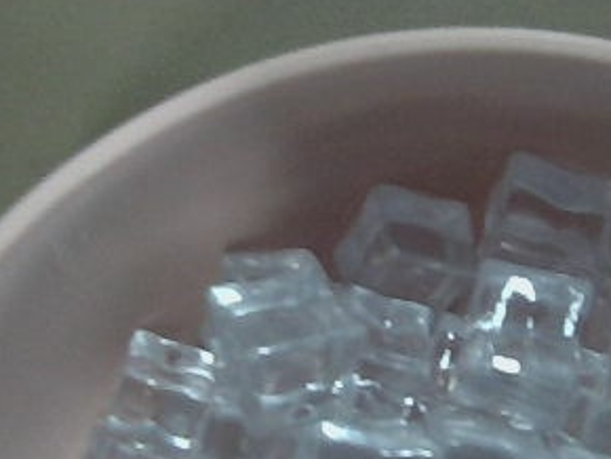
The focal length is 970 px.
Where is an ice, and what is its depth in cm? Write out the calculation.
Pixel: (405, 249)
Endpoints: (350, 229), (472, 262)
Span in the image = sqrt((472 - 350)^2 + (262 - 229)^2) = 126 px
Actual span: about 2.7 cm
Distance from the camera = focal length * actual span / span in the image = 970 * 2.7 / 126 = 20.8 cm
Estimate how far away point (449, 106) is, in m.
0.165
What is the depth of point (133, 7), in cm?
24.1
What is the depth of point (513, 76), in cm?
15.2
